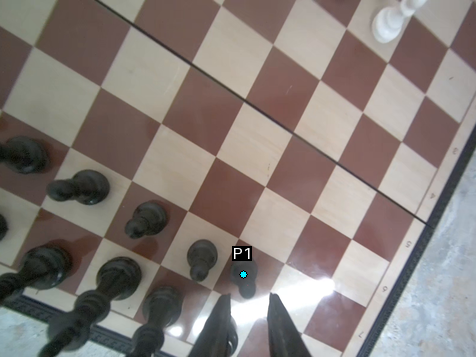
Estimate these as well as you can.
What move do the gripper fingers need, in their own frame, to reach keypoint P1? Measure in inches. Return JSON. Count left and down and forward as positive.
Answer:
{"left_in": 0.1, "down_in": -0.1, "forward_in": 0.6}
